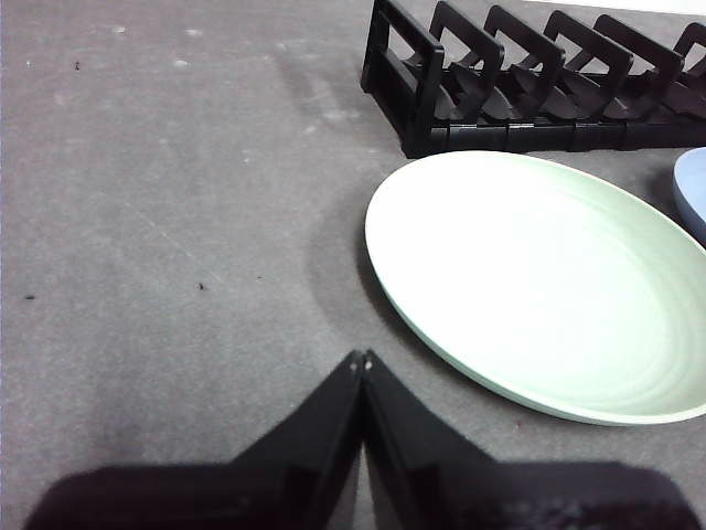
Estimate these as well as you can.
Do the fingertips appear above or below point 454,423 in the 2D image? above
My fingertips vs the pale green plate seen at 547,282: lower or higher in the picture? lower
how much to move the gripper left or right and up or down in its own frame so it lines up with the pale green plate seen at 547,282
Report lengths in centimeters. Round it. right by 11 and down by 4
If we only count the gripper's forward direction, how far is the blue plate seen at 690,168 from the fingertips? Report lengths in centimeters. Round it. 27
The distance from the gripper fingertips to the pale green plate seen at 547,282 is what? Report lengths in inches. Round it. 7
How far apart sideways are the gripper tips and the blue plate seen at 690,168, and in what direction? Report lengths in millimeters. right by 250
